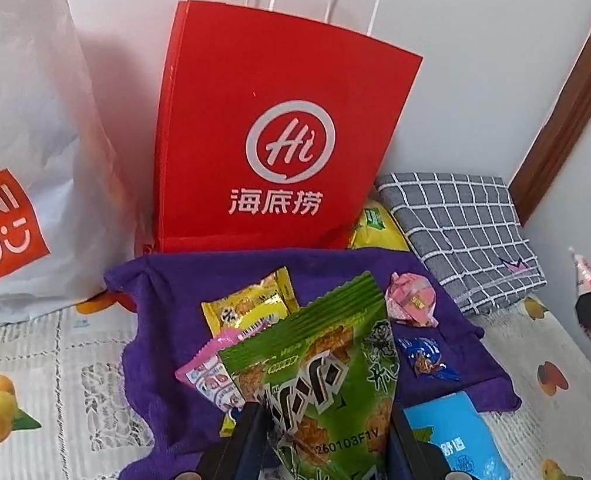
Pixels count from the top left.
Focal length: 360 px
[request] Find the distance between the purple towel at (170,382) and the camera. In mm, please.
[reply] 244 millimeters from the camera.
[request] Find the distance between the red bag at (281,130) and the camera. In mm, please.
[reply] 312 millimeters from the camera.
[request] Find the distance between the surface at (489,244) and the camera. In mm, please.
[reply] 544 millimeters from the camera.
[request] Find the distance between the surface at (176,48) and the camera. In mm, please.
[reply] 237 millimeters from the camera.
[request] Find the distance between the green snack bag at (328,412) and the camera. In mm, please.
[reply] 94 millimeters from the camera.
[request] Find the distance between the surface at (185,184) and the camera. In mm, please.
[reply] 313 millimeters from the camera.
